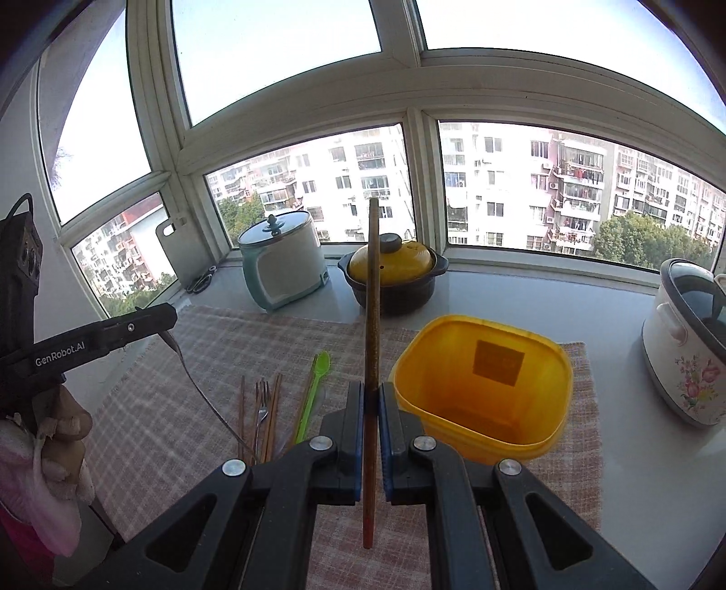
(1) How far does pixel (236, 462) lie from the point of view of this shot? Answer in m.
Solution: 0.066 m.
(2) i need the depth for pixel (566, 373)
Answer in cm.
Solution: 18.2 cm.
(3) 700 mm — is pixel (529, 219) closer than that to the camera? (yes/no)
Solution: Yes.
